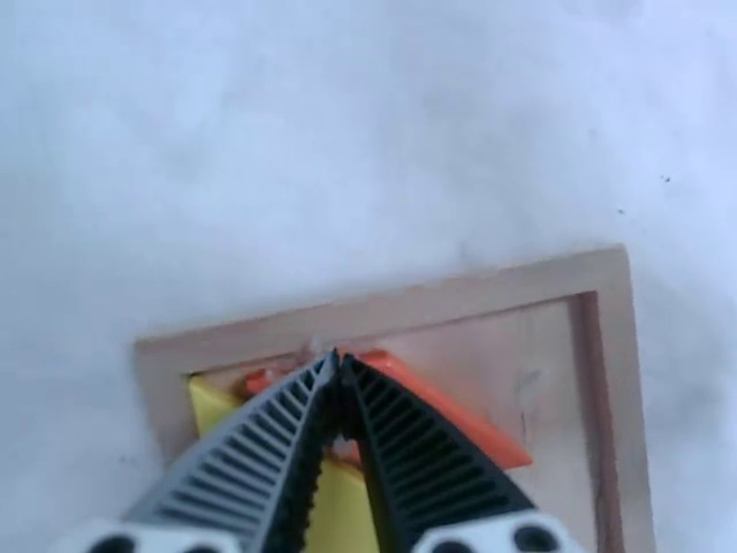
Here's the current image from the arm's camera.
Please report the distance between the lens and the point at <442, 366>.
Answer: 13.2cm.
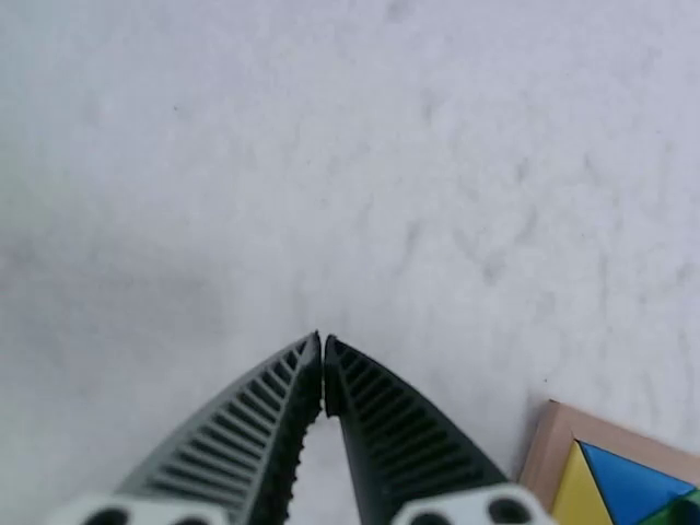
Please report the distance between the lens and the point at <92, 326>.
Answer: 16.0cm.
